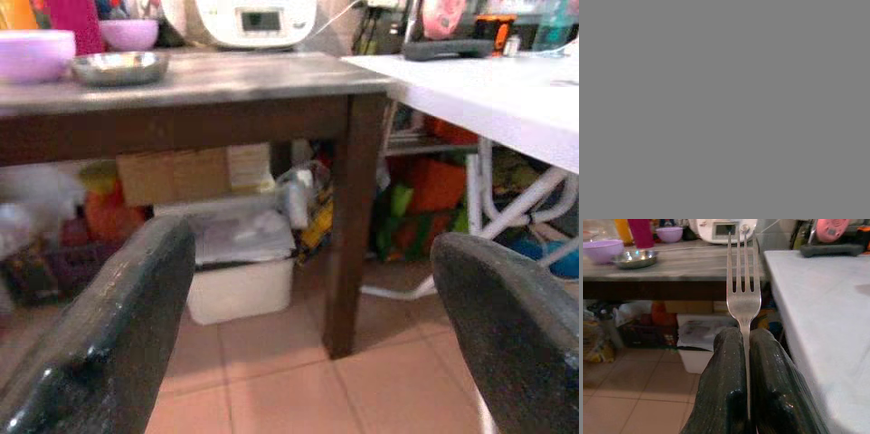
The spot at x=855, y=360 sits 23 centimeters from the camera.
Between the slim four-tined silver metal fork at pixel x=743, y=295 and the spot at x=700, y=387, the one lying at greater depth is the slim four-tined silver metal fork at pixel x=743, y=295.
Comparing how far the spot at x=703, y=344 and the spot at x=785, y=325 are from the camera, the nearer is the spot at x=785, y=325.
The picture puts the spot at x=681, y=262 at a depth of 62 centimeters.
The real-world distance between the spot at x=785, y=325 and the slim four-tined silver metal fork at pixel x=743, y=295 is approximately 26 centimeters.
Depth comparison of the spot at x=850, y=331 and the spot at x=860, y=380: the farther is the spot at x=850, y=331.
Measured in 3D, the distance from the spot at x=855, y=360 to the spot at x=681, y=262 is 57 centimeters.
